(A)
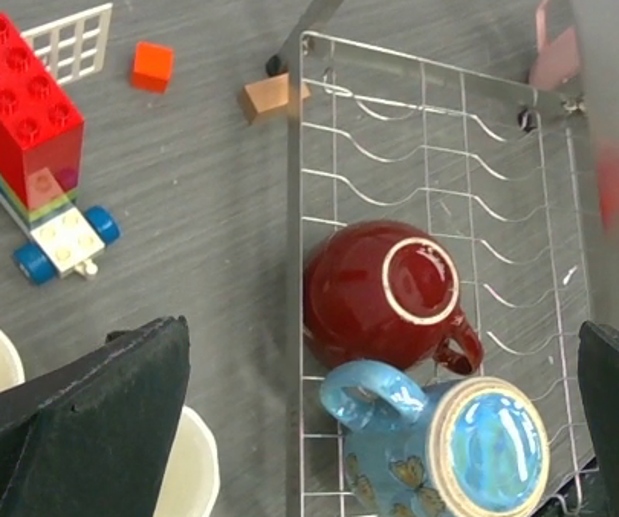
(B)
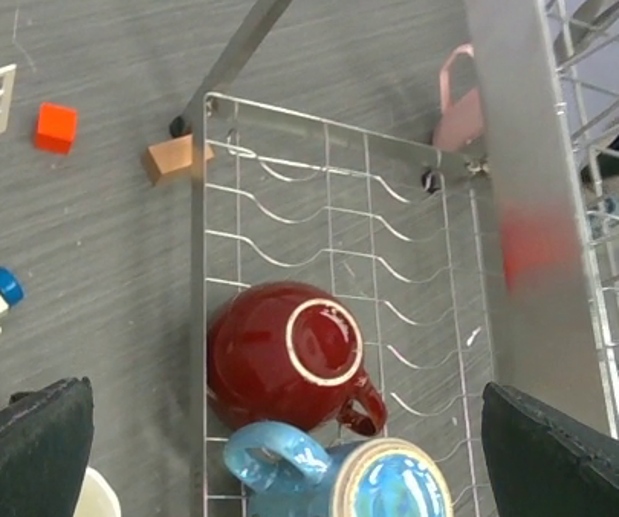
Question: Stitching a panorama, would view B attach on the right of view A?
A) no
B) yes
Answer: B

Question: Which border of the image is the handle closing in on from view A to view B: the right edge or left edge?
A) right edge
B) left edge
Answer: B

